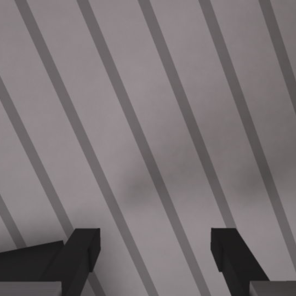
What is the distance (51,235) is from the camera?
0.170 metres

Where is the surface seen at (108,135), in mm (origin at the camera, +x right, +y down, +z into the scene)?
(-21, -7, 161)

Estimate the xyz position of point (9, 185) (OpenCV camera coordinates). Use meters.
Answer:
(-0.076, 0.021, 0.165)

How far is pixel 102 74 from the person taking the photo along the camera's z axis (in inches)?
6.14

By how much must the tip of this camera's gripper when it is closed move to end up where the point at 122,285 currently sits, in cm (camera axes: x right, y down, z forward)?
(-1.9, 3.9, 4.0)

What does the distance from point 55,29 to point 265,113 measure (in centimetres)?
11.8

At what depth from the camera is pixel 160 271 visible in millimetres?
173

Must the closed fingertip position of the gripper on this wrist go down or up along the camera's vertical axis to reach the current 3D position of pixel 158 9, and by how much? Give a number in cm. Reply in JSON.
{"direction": "up", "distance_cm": 11.2}

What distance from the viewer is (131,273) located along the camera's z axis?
0.569 ft

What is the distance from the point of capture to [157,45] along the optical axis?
154 millimetres

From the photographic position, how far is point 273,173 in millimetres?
164

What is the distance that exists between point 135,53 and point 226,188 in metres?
0.088

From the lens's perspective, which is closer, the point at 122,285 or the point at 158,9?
the point at 158,9

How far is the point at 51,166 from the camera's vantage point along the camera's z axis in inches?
6.44

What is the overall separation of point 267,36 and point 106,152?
4.12 inches

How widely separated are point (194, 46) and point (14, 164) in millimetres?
115

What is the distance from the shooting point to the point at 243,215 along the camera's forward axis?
0.551 ft

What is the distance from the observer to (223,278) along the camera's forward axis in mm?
174

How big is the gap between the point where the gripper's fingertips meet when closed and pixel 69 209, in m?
0.058

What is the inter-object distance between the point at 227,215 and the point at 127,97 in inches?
3.41

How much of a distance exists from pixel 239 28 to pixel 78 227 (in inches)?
5.46

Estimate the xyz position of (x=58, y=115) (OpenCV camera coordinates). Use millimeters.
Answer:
(-47, -17, 159)
